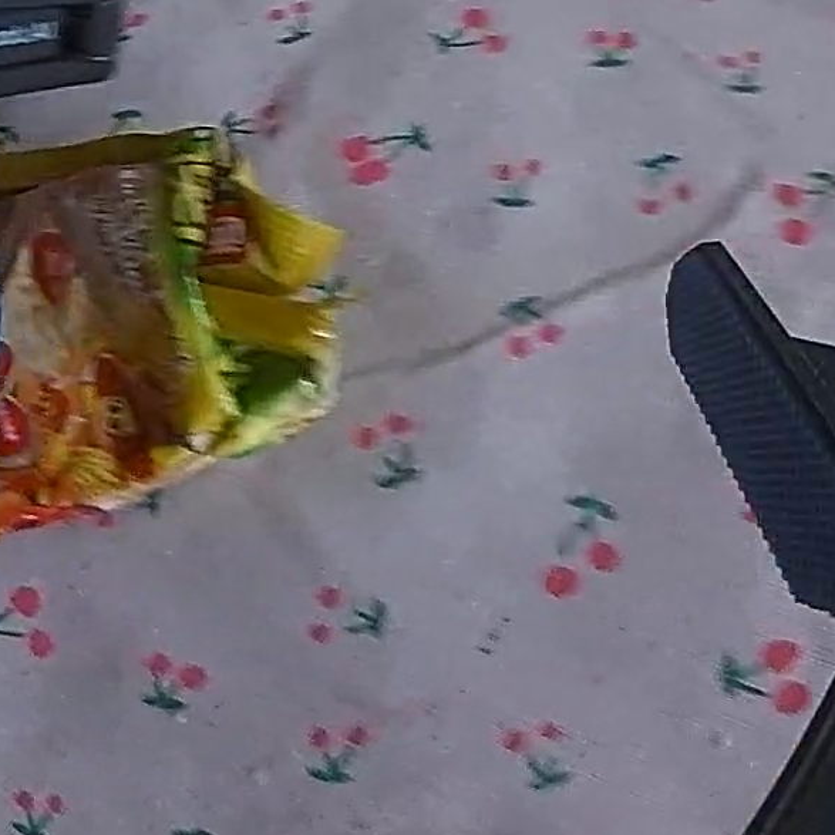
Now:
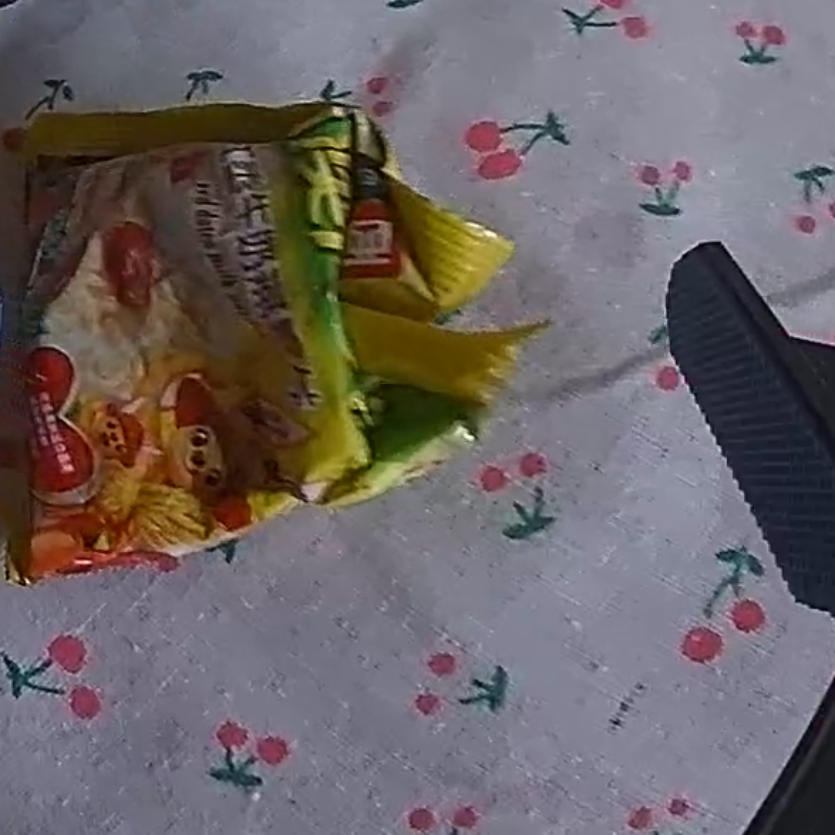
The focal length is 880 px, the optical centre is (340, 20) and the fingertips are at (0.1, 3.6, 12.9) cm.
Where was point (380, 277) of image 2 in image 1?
[233, 262]
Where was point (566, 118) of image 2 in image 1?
[430, 128]
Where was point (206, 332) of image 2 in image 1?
[112, 317]
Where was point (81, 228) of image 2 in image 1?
[15, 241]
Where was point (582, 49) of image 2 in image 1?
[447, 66]
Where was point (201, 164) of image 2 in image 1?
[100, 182]
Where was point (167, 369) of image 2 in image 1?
[86, 350]
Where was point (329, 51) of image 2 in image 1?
[229, 86]
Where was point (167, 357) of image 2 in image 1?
[85, 341]
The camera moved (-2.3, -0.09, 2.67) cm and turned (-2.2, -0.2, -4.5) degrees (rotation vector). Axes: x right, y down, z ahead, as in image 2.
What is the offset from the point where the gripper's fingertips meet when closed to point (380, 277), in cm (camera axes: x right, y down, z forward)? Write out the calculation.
Match in image 1: (233, 262)
Lens distortion: small
Corrected for the turn = (233, 262) rotated by (2.2, 0.2, 4.5) degrees = (220, 217)
Disparity in x = 220 - 380 = -160 px
Pixels from centre = 220 - 340 = -120 px
Depth = (focal length × move right - pixels from centre × move ahead) / disparity = (880 × (-2.3) - (-120) × 2.67) / (-160) = (-2024 - (-320.4)) / (-160) = -1703.6 / (-160) = 10.6 cm
Right of the camera = (x - centre x) × depth / focal length = (380 - 340) × 10.6 / 880 = 0.5 cm
Down from the camera = (y - centre y) × depth / focal length = (277 - 20) × 10.6 / 880 = 3.1 cm
Offset = (right, down, depth) - fingertips = (0.5, 3.1, 10.6) - (0.1, 3.6, 12.9) = (0.4, -0.5, -2.3) cm
If I closed now, would that point be between the fingertips? maybe
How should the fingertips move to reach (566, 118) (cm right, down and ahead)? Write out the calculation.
Match in image 1: (430, 128)
Lens distortion: small
Corrected for the turn = (430, 128) rotated by (2.2, 0.2, 4.5) degrees = (425, 101)
Disparity in x = 425 - 566 = -141 px
Pixels from centre = 425 - 340 = 85 px
Depth = (focal length × move right - pixels from centre × move ahead) / disparity = (880 × (-2.3) - 85 × 2.67) / (-141) = (-2024 - 226.95) / (-141) = -2250.95 / (-141) = 16.0 cm
Right of the camera = (x - centre x) × depth / focal length = (566 - 340) × 16.0 / 880 = 4.1 cm
Down from the camera = (y - centre y) × depth / focal length = (118 - 20) × 16.0 / 880 = 1.8 cm
Offset = (right, down, depth) - fingertips = (4.1, 1.8, 16.0) - (0.1, 3.6, 12.9) = (4.0, -1.8, 3.1) cm
If I closed now, would that point be between the fingertips? no
